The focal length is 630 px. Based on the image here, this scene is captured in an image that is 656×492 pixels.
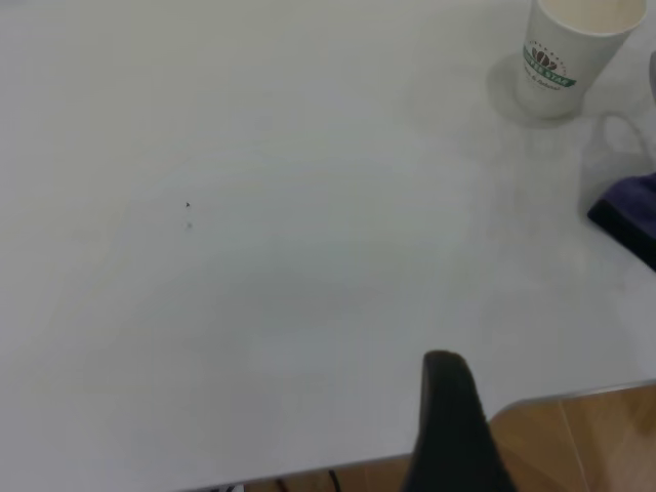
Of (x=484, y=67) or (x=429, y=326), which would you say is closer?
(x=429, y=326)

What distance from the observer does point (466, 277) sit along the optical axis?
51.0cm

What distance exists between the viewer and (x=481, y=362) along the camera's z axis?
1.573 ft

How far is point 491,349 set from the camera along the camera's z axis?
484mm

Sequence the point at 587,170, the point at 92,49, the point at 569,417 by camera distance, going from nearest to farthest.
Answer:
the point at 587,170 → the point at 92,49 → the point at 569,417

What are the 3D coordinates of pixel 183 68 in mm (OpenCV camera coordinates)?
(-145, -179, 609)

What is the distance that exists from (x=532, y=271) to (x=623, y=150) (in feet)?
0.50

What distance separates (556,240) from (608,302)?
0.06 metres

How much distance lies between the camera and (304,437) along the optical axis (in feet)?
1.50

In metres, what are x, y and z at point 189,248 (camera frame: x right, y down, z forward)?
(-0.121, -0.004, 0.523)

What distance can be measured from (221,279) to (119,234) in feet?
0.32

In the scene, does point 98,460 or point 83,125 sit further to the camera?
point 83,125

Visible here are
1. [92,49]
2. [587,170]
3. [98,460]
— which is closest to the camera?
[98,460]

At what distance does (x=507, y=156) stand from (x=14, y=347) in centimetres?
43.7

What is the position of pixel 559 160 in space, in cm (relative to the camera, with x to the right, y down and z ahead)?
(19.8, -8.3, 56.0)

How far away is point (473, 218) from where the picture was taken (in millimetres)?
534

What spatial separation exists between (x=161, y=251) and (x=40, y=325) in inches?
4.21

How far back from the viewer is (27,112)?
58.6 cm

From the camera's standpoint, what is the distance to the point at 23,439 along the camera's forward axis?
456 millimetres

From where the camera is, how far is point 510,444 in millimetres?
1394

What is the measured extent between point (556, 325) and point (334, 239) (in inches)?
7.42

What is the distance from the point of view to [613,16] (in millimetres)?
482

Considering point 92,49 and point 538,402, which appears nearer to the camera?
point 538,402
